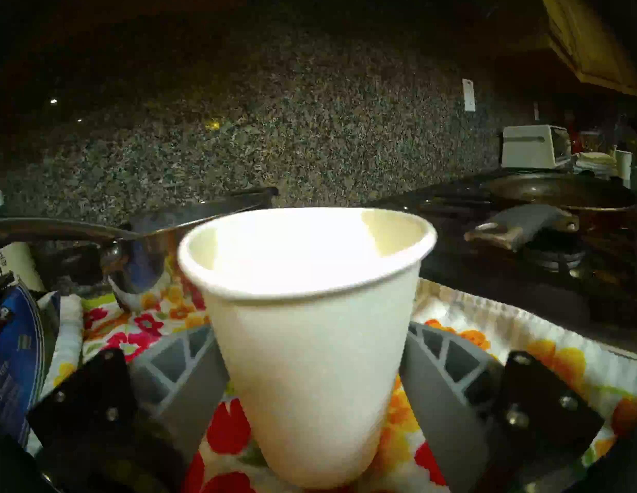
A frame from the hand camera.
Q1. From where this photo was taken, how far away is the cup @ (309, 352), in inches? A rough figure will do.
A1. Around 2 inches.

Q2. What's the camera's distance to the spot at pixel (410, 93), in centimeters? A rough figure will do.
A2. The depth is 65 centimeters.

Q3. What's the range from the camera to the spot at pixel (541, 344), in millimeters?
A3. Its depth is about 127 millimeters.

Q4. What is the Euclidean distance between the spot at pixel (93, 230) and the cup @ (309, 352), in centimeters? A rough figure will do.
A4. I get 19 centimeters.

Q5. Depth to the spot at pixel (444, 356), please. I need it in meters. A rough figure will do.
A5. Estimated at 0.08 meters.

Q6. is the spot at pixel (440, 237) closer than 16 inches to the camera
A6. Yes.

